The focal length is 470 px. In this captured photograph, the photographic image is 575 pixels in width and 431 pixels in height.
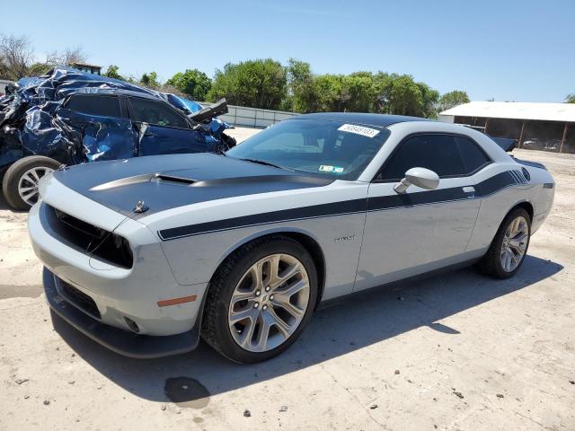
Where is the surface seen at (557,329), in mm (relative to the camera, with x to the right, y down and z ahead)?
(2228, 945, 3879)

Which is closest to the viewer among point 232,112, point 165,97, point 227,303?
point 227,303

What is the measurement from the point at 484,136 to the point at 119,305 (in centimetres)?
380

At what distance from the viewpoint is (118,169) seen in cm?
315

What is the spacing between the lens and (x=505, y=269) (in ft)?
15.9

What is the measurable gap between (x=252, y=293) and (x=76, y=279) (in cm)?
96

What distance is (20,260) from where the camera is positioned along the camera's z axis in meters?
4.21

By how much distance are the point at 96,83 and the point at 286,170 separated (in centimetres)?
467

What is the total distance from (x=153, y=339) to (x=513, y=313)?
3127 millimetres

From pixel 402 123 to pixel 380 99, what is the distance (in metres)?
69.6

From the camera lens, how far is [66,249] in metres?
2.62

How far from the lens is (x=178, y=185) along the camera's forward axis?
2.80 m

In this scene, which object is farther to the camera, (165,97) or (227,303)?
(165,97)

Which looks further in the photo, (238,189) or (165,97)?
(165,97)

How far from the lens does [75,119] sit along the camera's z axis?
6.05 meters

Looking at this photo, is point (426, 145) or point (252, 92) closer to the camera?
point (426, 145)

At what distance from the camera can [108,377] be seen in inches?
104

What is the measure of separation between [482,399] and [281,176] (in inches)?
72.5

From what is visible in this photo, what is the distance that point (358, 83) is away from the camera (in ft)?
208

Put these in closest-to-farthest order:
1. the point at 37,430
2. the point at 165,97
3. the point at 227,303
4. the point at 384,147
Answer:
the point at 37,430
the point at 227,303
the point at 384,147
the point at 165,97

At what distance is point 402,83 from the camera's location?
69188mm

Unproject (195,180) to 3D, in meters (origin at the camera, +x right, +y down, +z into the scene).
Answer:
(-0.56, -0.22, 2.88)

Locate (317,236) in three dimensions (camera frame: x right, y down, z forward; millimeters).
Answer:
(188, 132, 2934)
